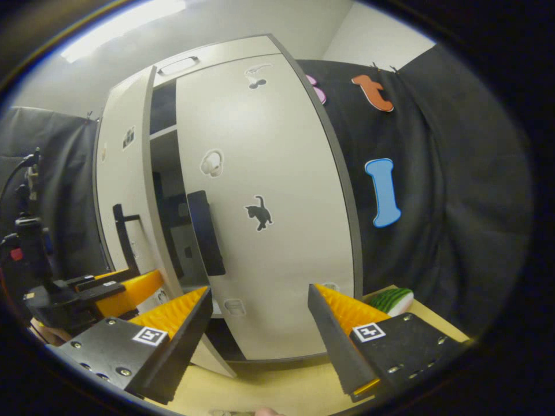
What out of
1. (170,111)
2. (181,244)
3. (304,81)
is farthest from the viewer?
(181,244)

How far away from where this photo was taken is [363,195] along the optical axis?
65.4 cm

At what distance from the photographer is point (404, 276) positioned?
65.6cm

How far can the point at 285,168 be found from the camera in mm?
278

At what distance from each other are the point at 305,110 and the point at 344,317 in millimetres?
324

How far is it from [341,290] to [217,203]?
271mm

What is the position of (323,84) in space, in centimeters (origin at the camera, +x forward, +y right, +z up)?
(61.9, 22.2, 61.2)

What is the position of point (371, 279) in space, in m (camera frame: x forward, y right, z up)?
(0.670, 0.417, -0.343)

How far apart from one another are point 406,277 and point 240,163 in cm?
89.6

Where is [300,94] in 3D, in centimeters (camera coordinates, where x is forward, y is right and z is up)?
(27.4, 4.9, 23.4)

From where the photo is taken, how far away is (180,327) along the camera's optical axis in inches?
2.85

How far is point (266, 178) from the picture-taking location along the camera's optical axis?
0.279 m

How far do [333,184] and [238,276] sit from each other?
0.229 meters

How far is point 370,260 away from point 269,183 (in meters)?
0.627

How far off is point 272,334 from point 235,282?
0.520 feet

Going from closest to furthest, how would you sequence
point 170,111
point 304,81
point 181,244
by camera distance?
point 304,81, point 170,111, point 181,244

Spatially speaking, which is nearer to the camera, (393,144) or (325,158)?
(325,158)

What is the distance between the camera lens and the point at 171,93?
1.161 feet

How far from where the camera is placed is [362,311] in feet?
0.306

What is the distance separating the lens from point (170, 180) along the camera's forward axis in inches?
22.66

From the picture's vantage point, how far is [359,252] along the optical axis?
0.275 meters

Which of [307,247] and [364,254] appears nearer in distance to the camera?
[307,247]

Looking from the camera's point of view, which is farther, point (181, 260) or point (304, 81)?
point (181, 260)
